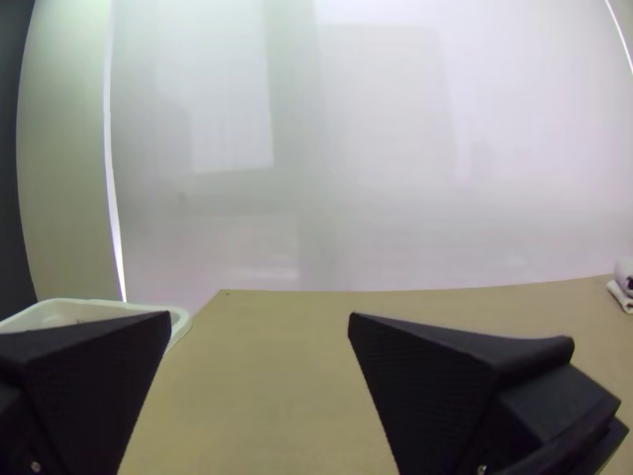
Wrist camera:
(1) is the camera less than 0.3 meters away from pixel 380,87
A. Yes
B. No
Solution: B
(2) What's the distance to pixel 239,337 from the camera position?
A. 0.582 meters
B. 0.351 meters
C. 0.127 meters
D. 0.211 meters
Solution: B
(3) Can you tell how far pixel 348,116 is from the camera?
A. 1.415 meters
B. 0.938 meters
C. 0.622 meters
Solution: C
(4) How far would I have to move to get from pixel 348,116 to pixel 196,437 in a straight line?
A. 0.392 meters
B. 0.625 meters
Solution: B
